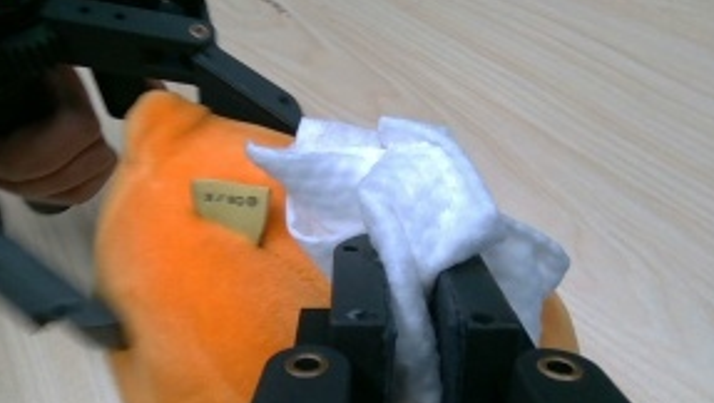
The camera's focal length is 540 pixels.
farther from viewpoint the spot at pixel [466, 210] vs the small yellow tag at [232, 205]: The small yellow tag at [232, 205].
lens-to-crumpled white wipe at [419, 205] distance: 9.5 centimetres.
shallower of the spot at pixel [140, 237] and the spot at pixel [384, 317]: The spot at pixel [384, 317].
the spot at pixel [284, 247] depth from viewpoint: 11.6 centimetres.
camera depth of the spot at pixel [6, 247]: 12.7 centimetres.
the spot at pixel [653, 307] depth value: 20.6 centimetres.
